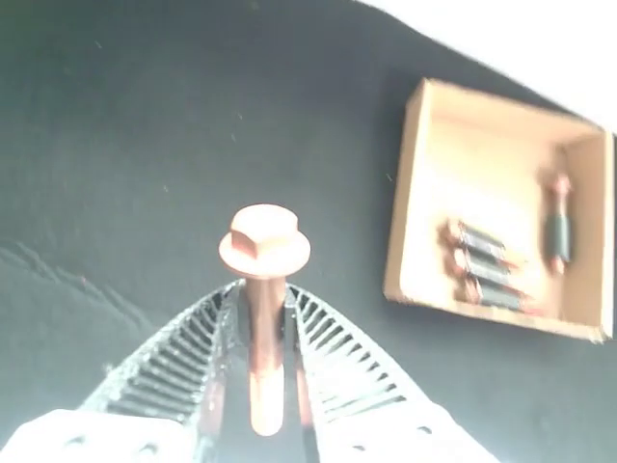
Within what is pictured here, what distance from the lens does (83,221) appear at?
0.957 ft

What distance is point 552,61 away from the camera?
1.104 feet

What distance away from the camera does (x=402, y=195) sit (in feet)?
1.028

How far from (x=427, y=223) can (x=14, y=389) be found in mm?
293

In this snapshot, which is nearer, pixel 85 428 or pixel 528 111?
pixel 85 428

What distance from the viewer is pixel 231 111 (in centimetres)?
32.0

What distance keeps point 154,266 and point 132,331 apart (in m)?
0.043

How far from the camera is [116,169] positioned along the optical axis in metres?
0.300

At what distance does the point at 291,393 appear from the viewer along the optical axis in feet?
0.957

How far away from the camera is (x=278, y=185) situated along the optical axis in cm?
31.5

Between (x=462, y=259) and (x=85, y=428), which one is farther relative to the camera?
(x=462, y=259)

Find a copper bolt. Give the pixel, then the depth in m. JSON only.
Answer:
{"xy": [262, 246], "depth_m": 0.100}

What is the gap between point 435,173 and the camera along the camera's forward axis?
330 mm

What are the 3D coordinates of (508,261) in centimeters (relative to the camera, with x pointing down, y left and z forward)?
(2.7, -15.4, 32.6)

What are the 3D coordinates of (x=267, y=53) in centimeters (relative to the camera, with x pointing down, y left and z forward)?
(-12.9, 2.4, 33.1)

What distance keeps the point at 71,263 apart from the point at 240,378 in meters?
0.133

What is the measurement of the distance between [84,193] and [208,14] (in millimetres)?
160

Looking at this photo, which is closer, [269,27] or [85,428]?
[85,428]
